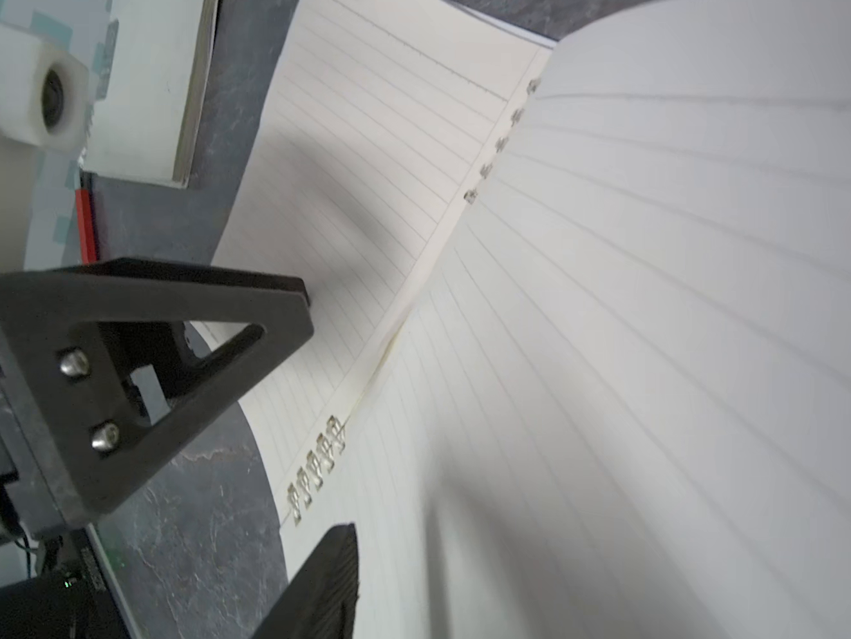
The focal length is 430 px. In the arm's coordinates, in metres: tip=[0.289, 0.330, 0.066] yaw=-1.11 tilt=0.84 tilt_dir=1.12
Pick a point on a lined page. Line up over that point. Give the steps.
Lined page: pixel (402, 80)
Where the gripper would land: (549, 509)
Gap right in the picture ≈ -0.060 m
Gap up in the picture ≈ 0.163 m
Picture right, in the arm's axes = (cos(yaw), sin(yaw)) = (cos(-1.11), sin(-1.11)) = (0.445, -0.896)
Picture up, in the arm's axes = (-sin(yaw), cos(yaw)) = (0.896, 0.445)
Move = gap right · picture right + gap up · picture up = -0.060 · (0.445, -0.896) + 0.163 · (0.896, 0.445) = (0.119, 0.126) m
Goal = tip + move = (0.289, 0.330) + (0.119, 0.126) = (0.408, 0.456) m
Length of the move = √(0.119² + 0.126²) = 0.173 m
Already lined up (within 0.02 m)? 0.173 ≥ 0.02, so no
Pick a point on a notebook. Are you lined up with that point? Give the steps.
Notebook: pixel (152, 70)
Where the gripper would land: (549, 509)
Gap right in the picture ≈ -0.306 m
Gap up in the picture ≈ 0.265 m
Picture right, in the arm's axes = (cos(yaw), sin(yaw)) = (cos(-1.11), sin(-1.11)) = (0.445, -0.896)
Picture up, in the arm's axes = (-sin(yaw), cos(yaw)) = (0.896, 0.445)
Move = gap right · picture right + gap up · picture up = -0.306 · (0.445, -0.896) + 0.265 · (0.896, 0.445) = (0.101, 0.392) m
Goal = tip + move = (0.289, 0.330) + (0.101, 0.392) = (0.390, 0.722) m
Length of the move = √(0.101² + 0.392²) = 0.405 m
Lined up (within 0.02 m)? 0.405 ≥ 0.02, so no
